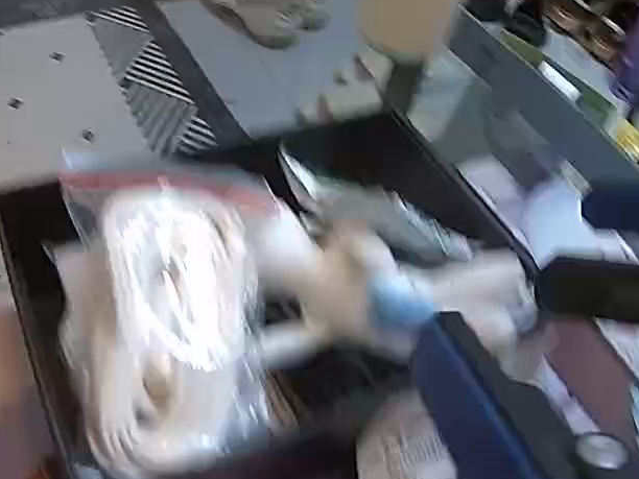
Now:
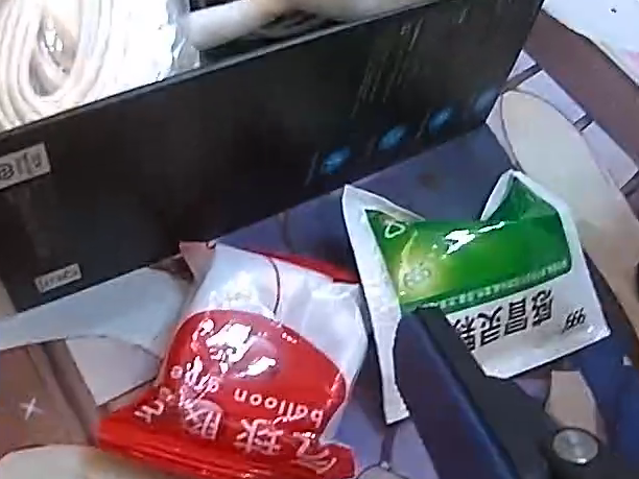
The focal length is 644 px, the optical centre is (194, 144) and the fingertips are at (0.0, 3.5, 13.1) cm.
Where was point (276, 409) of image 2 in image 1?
out of view
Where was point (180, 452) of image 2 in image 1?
out of view
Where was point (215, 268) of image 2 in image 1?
out of view
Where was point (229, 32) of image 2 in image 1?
[288, 360]
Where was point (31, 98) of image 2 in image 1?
[135, 434]
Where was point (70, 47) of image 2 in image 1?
[163, 387]
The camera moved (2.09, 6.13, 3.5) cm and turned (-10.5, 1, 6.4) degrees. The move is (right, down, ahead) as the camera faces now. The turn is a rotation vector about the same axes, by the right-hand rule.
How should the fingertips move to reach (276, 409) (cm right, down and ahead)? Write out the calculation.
Same point in image 1: out of view, so can't triangulate
Depth ≈ 13.8 cm
Right of the camera ≈ 1.9 cm
Down from the camera ≈ 6.1 cm
Offset = (right, down, depth) - fingertips = (1.9, 6.1, 13.8) - (0.0, 3.5, 13.1) = (1.9, 2.6, 0.7) cm
Would the fingertips close on that exact spot? no
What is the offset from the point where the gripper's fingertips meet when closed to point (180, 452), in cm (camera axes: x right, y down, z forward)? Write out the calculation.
Same point in image 1: out of view, so can't triangulate
Depth ≈ 13.7 cm
Right of the camera ≈ -0.3 cm
Down from the camera ≈ 7.1 cm
Offset = (right, down, depth) - fingertips = (-0.3, 7.1, 13.7) - (0.0, 3.5, 13.1) = (-0.3, 3.6, 0.6) cm
Would the fingertips close on that exact spot? no
